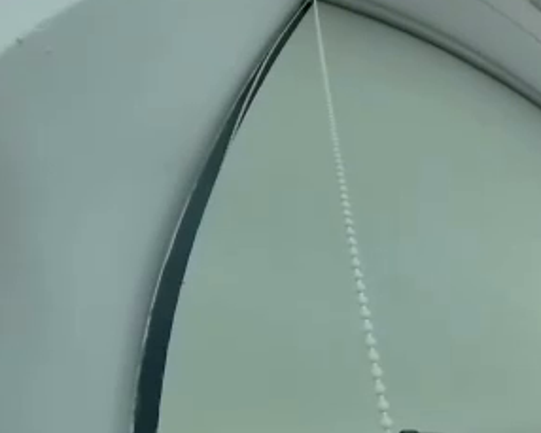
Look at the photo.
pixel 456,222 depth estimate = 0.339 m
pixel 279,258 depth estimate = 0.283 m
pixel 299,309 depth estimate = 0.252 m
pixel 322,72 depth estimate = 0.521 m
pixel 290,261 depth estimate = 0.282 m
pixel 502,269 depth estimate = 0.297 m
